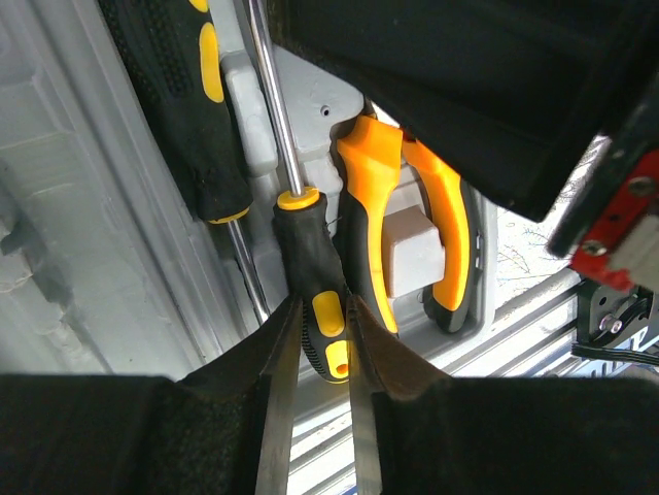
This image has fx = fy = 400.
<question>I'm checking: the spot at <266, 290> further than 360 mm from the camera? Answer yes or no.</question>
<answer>no</answer>
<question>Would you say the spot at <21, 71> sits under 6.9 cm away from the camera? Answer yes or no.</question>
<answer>no</answer>
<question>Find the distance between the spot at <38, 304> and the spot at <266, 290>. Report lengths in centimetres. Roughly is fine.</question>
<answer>7 cm</answer>
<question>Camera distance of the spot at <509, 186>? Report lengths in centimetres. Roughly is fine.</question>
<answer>6 cm or so.</answer>
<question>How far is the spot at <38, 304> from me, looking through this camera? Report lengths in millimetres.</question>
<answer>Estimated at 119 mm.</answer>
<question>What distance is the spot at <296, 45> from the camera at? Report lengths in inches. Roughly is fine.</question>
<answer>I'd estimate 4 in.</answer>
